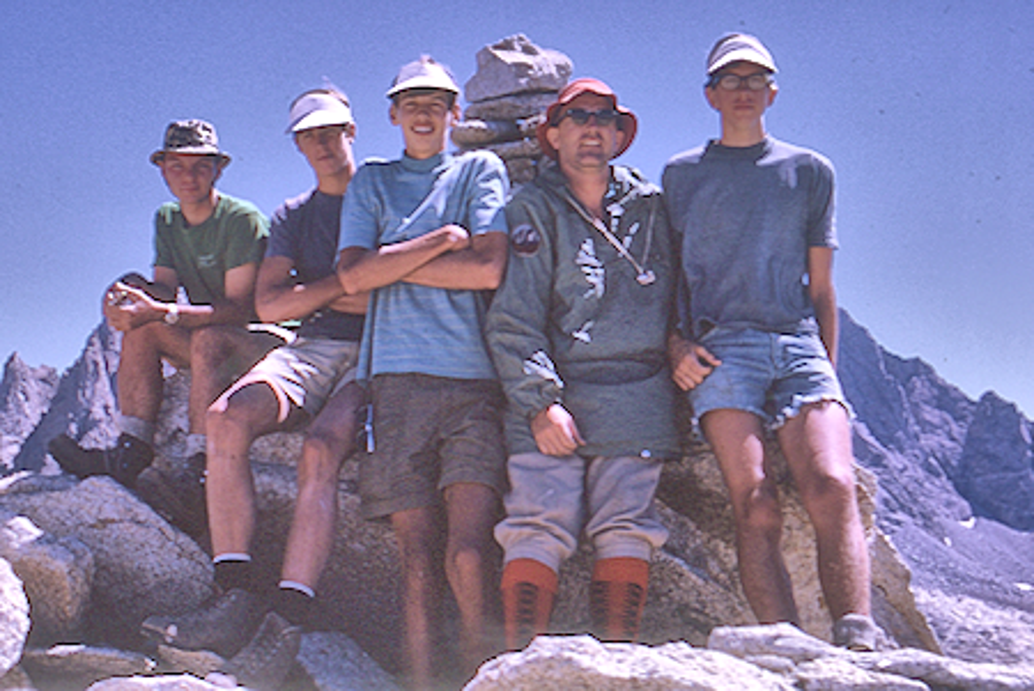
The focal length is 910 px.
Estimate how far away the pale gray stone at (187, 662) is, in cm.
481.2
